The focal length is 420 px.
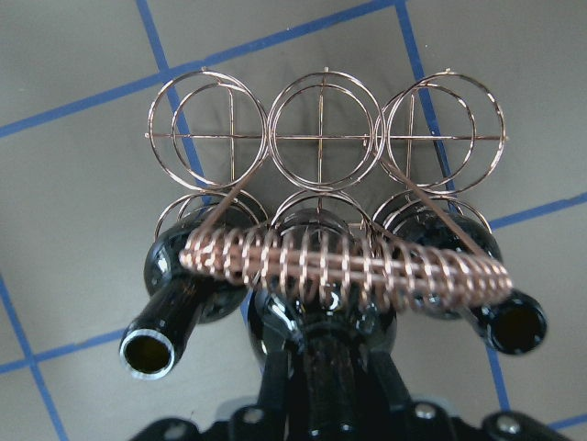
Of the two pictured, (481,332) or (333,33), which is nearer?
(481,332)

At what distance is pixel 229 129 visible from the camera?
0.421 metres

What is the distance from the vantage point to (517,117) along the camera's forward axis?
411mm

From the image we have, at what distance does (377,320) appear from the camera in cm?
18.3

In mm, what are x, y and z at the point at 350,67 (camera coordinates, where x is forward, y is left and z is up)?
(409, -50, 145)

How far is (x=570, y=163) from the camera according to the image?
41.6cm

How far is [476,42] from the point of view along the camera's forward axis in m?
0.402

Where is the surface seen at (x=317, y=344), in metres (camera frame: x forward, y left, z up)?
(0.151, -0.007, -0.045)

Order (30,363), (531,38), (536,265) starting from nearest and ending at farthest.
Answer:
(531,38) < (536,265) < (30,363)

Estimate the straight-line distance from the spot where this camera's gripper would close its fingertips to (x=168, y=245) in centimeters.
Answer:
13.8

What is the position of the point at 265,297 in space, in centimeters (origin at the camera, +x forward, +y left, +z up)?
(19.0, 1.5, -3.5)

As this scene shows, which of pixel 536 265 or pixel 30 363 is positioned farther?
pixel 30 363

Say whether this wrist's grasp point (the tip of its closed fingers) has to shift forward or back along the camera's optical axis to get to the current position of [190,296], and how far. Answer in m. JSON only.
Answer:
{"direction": "forward", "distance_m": 0.051}

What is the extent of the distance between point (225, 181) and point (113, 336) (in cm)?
20.8

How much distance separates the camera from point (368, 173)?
417 mm

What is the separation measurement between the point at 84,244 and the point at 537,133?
1.546 feet

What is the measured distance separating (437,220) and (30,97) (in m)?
0.405

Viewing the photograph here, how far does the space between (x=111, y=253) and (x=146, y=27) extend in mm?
229

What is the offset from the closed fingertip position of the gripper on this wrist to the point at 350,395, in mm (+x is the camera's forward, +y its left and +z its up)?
(-38, -4, 9)

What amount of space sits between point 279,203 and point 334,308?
26.6cm

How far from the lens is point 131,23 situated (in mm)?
409

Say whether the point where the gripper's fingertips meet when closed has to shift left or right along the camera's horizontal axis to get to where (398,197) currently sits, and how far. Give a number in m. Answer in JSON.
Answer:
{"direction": "right", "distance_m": 0.088}

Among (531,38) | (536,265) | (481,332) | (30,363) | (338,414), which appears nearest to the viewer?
(338,414)

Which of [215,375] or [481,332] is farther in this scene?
[215,375]

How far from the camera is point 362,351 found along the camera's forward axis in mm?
150

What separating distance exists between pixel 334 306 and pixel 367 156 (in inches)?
10.53

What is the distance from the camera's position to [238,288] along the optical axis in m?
0.280
